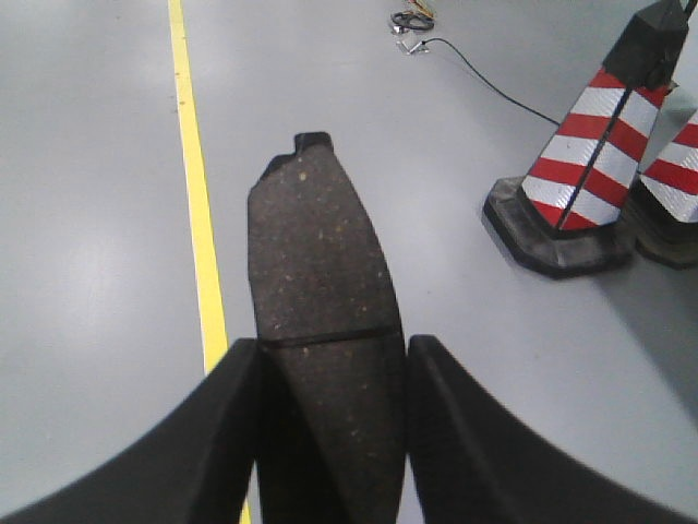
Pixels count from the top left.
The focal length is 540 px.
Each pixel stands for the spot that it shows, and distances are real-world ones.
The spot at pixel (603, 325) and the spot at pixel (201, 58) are 5.5 feet apart.
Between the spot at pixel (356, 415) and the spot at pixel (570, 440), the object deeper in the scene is the spot at pixel (570, 440).
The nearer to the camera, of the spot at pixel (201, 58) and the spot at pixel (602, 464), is the spot at pixel (602, 464).
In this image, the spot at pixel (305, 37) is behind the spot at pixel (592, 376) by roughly 3.4 feet.
